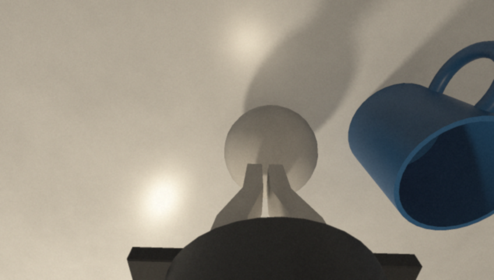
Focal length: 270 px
**Question:** For alignment with the mug, would you move the gripper left or right?
(A) right
(B) left
**Answer:** A

**Question:** How far must the fingertips go to be at the ball? No need to be exact.
**Answer:** 2 cm.

**Question:** How far forward of the tool tip is the mug, along the tool axis?
(A) 5 cm
(B) 3 cm
**Answer:** A

